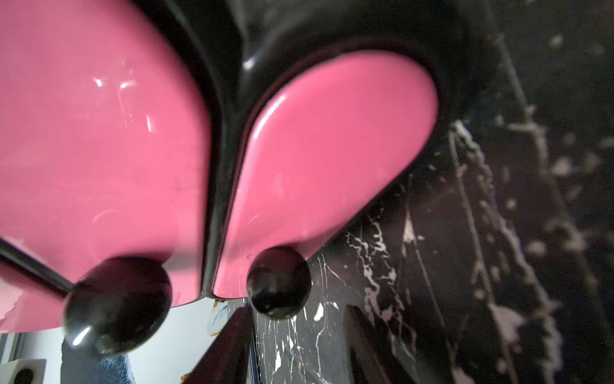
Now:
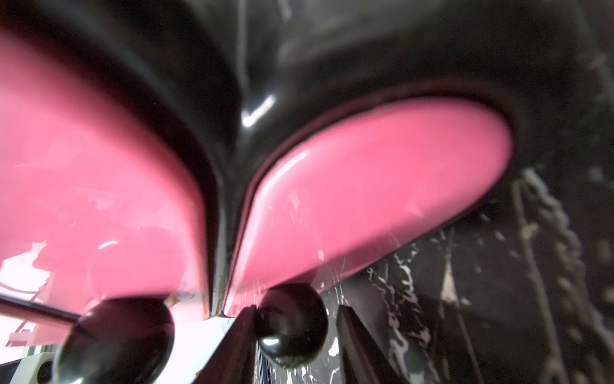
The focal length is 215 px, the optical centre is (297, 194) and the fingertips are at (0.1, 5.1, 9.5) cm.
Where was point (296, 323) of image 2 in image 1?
[283, 279]
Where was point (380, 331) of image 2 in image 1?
[357, 284]
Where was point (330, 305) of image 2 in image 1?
[315, 275]
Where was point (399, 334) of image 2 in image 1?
[372, 281]
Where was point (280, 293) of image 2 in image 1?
[269, 253]
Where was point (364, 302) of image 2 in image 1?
[344, 263]
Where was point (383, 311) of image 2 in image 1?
[359, 266]
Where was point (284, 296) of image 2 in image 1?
[272, 254]
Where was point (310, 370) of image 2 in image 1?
[297, 341]
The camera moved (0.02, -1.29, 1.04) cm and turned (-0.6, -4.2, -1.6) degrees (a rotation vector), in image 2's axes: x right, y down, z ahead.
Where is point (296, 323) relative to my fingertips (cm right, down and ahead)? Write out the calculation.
In image 1: (283, 279)
Lens distortion: small
Corrected for the turn = (283, 279) rotated by (0.6, 4.2, 1.6) degrees = (296, 276)
Parallax in y = 276 - 323 = -47 px
Pixels from centre = 276 - 194 = 82 px
Depth = (focal length * move down - pixels from centre * move ahead) / parallax = (215 * (-1.29) - 82 * 1.04) / (-47) = (-277.35 - 85.28) / (-47) = -362.63 / (-47) = 7.7 cm
Right of the camera ~ 0.0 cm
Down from the camera ~ 4.3 cm
From the fingertips = (right, down, depth) - fingertips = (0.0, 4.3, 7.7) - (0.1, 5.1, 9.5) = (-0.1, -0.8, -1.8) cm
Is that point where the fingertips would close? maybe
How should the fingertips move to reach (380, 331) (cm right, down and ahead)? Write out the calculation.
In image 1: (357, 284)
Lens distortion: small
Corrected for the turn = (357, 284) rotated by (0.6, 4.2, 1.6) degrees = (371, 285)
Parallax in y = 285 - 331 = -46 px
Pixels from centre = 285 - 194 = 91 px
Depth = (focal length * move down - pixels from centre * move ahead) / parallax = (215 * (-1.29) - 91 * 1.04) / (-46) = (-277.35 - 94.64) / (-46) = -371.99 / (-46) = 8.1 cm
Right of the camera ~ 3.1 cm
Down from the camera ~ 4.8 cm
From the fingertips = (right, down, depth) - fingertips = (3.1, 4.8, 8.1) - (0.1, 5.1, 9.5) = (3.0, -0.3, -1.4) cm
Is that point where the fingertips would close? maybe
